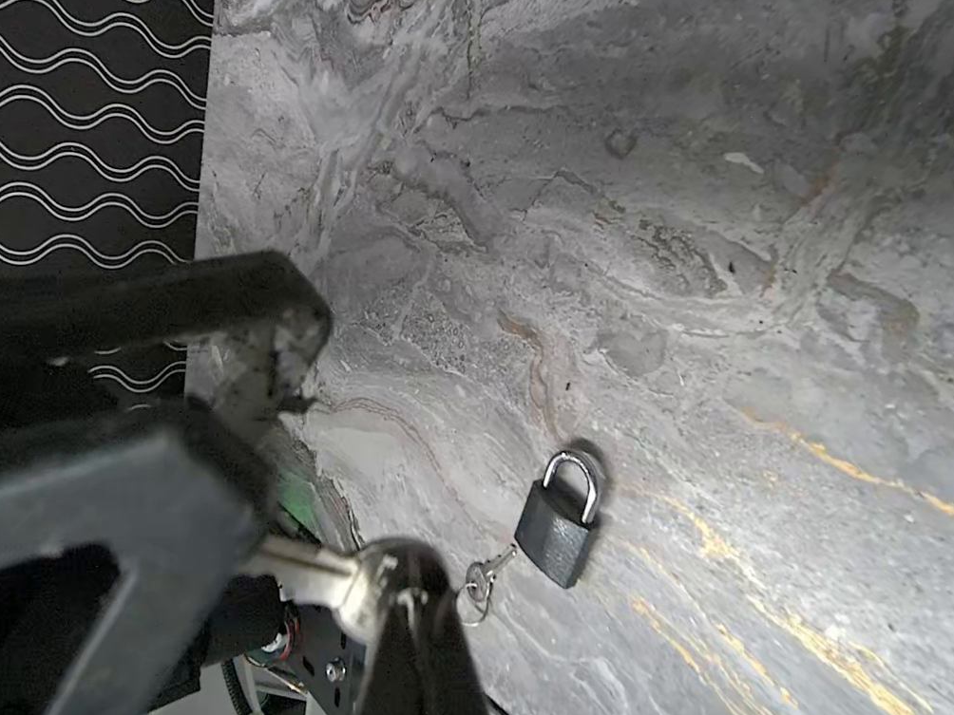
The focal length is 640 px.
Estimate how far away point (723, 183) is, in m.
0.23
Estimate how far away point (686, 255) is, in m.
0.24
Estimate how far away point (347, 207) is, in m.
0.42
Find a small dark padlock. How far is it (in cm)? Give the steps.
Pixel: (556, 523)
Edges: (525, 503), (593, 527)
Span in the image = sqrt((593 - 525)^2 + (527 - 503)^2) = 72 px
Real span ≈ 2.9 cm
Depth = focal length * real span / span in the image = 640 * 2.9 / 72 = 25.8 cm
